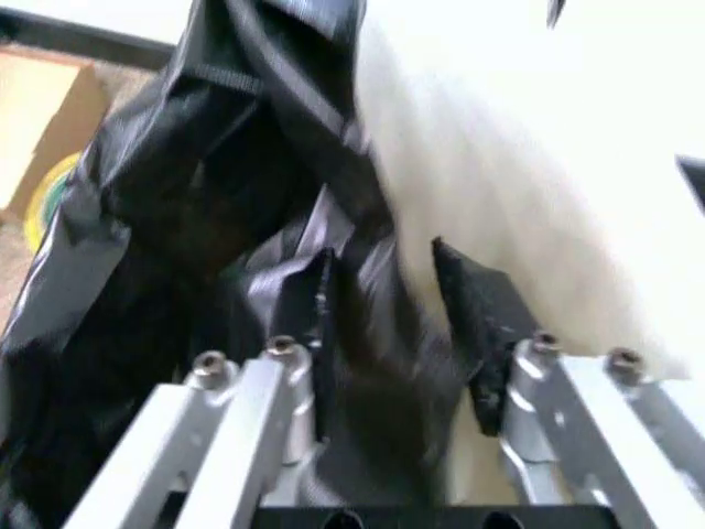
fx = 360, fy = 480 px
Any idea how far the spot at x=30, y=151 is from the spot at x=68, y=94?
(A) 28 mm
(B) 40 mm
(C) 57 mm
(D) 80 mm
(D)
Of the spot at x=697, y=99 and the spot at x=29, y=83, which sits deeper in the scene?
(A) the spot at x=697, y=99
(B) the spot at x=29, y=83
(B)
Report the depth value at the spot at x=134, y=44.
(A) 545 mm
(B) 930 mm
(A)
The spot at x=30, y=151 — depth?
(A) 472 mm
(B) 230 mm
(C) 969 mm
(A)
